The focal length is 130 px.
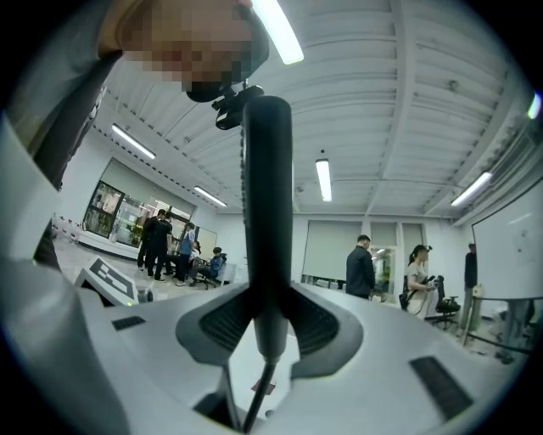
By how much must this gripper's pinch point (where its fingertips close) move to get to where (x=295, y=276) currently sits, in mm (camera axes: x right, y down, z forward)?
(631, 1555, 3253)

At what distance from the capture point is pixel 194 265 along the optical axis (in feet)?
9.460

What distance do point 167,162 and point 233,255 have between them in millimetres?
3488

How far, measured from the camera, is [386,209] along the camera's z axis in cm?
271.5

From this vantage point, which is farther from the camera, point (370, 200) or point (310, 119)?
point (370, 200)

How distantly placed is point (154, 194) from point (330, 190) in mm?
5028

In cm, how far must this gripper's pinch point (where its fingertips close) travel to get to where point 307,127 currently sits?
195.0

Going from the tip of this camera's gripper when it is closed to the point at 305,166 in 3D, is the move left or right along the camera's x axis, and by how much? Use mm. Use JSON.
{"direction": "right", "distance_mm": 591}

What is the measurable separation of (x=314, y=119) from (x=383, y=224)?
3.174 m

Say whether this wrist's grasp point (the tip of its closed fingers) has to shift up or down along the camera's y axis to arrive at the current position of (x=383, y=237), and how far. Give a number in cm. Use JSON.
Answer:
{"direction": "down", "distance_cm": 43.7}

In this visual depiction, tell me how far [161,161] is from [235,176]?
2.146 m

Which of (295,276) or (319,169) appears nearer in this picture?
(319,169)

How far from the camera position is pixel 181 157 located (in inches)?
91.98

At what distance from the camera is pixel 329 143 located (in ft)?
5.393

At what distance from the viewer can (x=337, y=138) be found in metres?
1.528

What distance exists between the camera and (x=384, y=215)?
9.382ft

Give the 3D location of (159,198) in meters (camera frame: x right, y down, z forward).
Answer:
(-3.763, -0.674, 3.426)

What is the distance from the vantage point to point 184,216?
4201 mm

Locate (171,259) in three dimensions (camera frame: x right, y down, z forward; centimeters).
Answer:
(-286.2, 115.5, 298.3)

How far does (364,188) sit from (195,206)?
5387mm

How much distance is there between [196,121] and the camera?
1.545 meters

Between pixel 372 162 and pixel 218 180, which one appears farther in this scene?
pixel 218 180

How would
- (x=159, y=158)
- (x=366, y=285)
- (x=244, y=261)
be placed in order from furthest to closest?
(x=244, y=261) → (x=159, y=158) → (x=366, y=285)

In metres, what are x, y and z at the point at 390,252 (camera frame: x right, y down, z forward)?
(2.984, 0.866, 2.527)

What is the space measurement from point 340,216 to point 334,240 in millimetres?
712

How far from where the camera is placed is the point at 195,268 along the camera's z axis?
9.417 ft

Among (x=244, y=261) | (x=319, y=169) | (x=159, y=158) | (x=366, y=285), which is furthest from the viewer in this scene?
(x=244, y=261)
